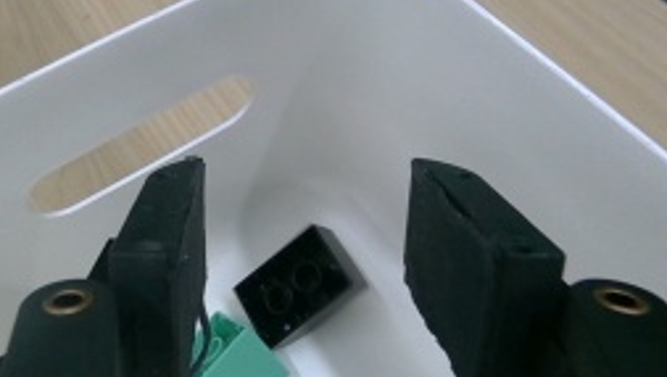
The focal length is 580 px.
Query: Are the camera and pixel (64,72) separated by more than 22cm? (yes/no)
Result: No
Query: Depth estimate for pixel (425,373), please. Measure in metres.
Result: Around 0.252m
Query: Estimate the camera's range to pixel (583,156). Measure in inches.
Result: Around 6.1in
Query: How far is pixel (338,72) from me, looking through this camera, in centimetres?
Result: Around 20.4cm
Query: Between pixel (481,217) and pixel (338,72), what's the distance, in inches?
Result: Around 5.2in
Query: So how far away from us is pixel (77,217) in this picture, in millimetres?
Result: Around 188mm
